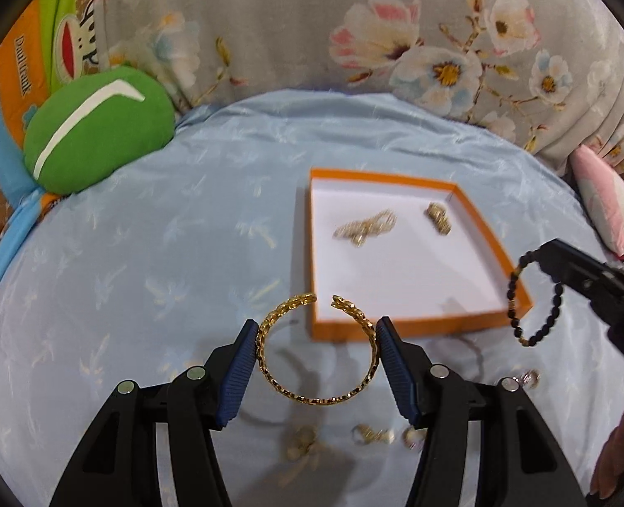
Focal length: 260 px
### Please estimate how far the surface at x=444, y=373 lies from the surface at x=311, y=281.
The segment joining the surface at x=444, y=373 and the surface at x=311, y=281 has a length of 15.6cm.

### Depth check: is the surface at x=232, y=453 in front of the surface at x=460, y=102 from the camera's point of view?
Yes

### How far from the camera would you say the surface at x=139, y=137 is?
Measured from the camera, the surface at x=139, y=137 is 37.1cm away.

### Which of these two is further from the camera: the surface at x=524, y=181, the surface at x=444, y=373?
As for the surface at x=524, y=181 and the surface at x=444, y=373, the farther away is the surface at x=524, y=181.

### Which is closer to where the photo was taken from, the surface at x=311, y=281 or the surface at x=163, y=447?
The nearer to the camera, of the surface at x=311, y=281 and the surface at x=163, y=447, is the surface at x=163, y=447.

